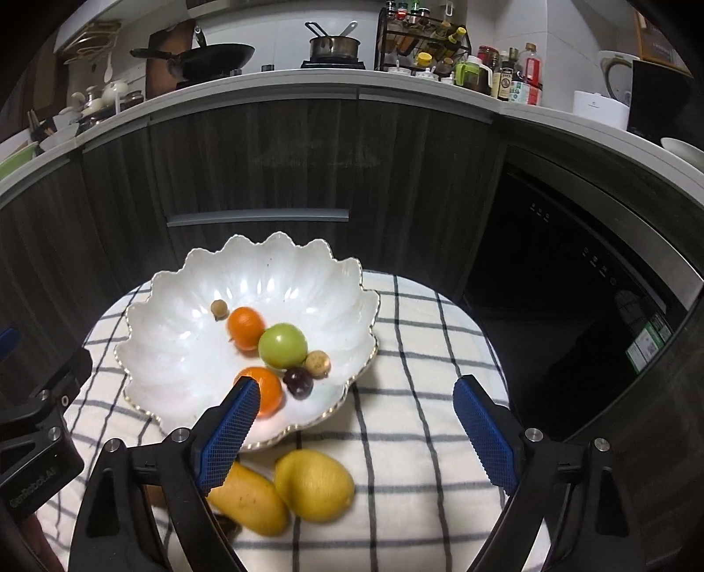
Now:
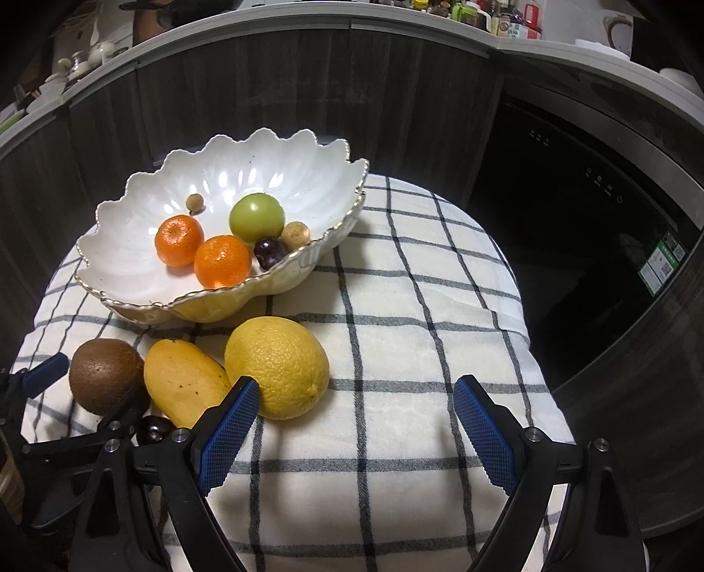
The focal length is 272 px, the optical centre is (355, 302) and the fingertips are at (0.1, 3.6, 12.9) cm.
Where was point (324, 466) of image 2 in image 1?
[346, 545]
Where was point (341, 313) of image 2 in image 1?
[357, 432]
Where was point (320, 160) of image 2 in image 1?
[335, 277]
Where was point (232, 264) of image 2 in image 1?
[268, 397]
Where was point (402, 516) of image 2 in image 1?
[402, 570]
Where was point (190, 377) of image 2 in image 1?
[245, 490]
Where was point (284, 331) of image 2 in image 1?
[320, 464]
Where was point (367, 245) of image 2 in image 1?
[378, 363]
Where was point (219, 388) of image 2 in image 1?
[270, 498]
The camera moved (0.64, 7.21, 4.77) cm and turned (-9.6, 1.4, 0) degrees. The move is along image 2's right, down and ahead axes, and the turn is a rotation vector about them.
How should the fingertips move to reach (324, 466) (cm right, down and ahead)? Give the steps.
Same point in image 1: (346, 545)
Lens distortion: large, but it has little effect on this depth
With the camera's turn undone = (346, 545) rotated by (9.6, -1.4, 0) degrees = (341, 473)
Parallax in x = 341 − 324 = 17 px
Pixels from centre = 341 − 355 = -14 px
Depth = (focal length × move right − pixels from centre × move ahead) / parallax = (272 × 0.64 − (-14) × 4.77) / 17 = (174.08 − (-66.78)) / 17 = 240.86 / 17 = 14.2 cm
Right of the camera ≈ -1.9 cm
Down from the camera ≈ 9.9 cm
From the fingertips = (right, down, depth) − fingertips = (-1.9, 9.9, 14.2) − (0.1, 3.6, 12.9) = (-2.0, 6.3, 1.3) cm
Between the fingers? no
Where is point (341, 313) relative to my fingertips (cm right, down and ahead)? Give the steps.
Same point in image 1: (357, 432)
Lens distortion: too large to triangulate
Depth by eye ≈ 20.3 cm
Right of the camera = (x − centre x) × depth / focal length = (341 − 355) × 20.3 / 272 = -1.0 cm
Down from the camera = (y − centre y) × depth / focal length = (313 − 302) × 20.3 / 272 = 0.8 cm
From the fingertips = (right, down, depth) − fingertips = (-1.0, 0.8, 20.3) − (0.1, 3.6, 12.9) = (-1.1, -2.8, 7.4) cm
Between the fingers? no
